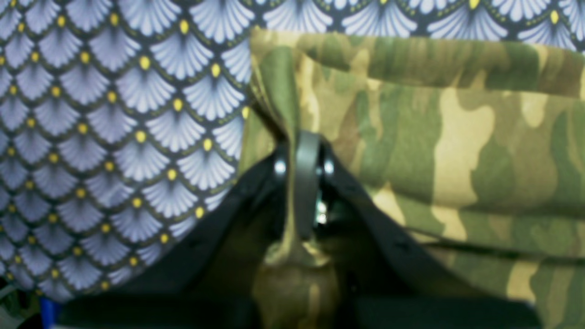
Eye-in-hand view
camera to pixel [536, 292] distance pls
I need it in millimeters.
119 millimeters
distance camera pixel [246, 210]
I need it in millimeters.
79 millimeters
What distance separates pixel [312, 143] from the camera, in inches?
4.2 inches
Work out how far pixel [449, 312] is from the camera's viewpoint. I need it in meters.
0.039 meters
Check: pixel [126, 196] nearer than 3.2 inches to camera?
no
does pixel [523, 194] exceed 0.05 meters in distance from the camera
yes
